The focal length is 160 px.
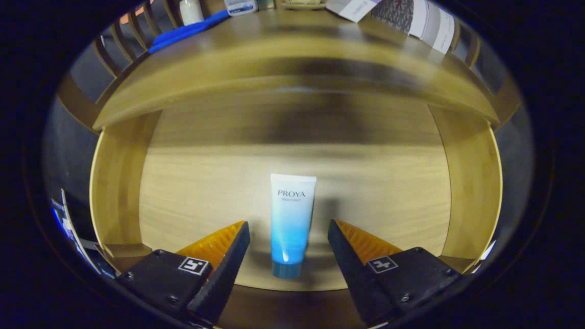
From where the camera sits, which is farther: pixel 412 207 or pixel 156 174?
pixel 156 174

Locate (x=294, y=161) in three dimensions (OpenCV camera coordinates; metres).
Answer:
(0.002, -0.004, 0.177)

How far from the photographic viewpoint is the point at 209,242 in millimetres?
99

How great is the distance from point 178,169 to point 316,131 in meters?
0.188

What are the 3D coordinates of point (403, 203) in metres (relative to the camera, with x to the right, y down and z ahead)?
(0.130, 0.054, 0.155)

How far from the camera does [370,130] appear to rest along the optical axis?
18.0cm

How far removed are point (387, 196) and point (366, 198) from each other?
27 millimetres

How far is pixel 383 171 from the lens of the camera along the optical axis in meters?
0.168

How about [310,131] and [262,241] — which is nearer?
[262,241]

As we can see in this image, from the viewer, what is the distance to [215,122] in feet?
0.643

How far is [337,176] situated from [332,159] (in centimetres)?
2.2

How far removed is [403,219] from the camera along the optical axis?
151 mm

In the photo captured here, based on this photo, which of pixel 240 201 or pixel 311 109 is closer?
pixel 240 201

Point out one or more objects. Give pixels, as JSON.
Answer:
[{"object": "white pump bottle", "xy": [190, 6]}, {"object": "white-to-blue tube", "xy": [291, 223]}, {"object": "wooden drawer", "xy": [117, 187]}, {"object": "folded paper box", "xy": [392, 8]}, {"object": "blue cloth", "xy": [186, 32]}]

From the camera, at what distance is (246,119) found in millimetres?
194

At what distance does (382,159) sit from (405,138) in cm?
5.5

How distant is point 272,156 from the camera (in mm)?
180

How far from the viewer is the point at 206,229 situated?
16.2 cm
